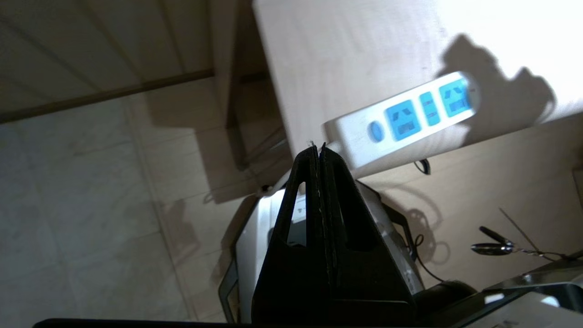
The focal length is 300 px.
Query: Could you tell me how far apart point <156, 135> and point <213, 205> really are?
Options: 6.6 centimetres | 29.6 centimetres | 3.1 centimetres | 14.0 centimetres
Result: 29.6 centimetres
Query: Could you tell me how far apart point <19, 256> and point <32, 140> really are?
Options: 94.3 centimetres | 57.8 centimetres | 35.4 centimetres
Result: 35.4 centimetres
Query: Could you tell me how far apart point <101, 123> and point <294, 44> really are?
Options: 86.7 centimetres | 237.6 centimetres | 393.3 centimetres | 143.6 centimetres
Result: 86.7 centimetres
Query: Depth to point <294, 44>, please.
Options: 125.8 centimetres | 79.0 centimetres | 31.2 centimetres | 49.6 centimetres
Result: 31.2 centimetres
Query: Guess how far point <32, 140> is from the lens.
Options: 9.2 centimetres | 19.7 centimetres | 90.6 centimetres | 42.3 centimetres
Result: 90.6 centimetres
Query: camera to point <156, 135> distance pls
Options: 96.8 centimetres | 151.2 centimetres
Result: 96.8 centimetres
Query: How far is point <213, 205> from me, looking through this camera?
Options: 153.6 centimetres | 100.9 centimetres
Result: 100.9 centimetres
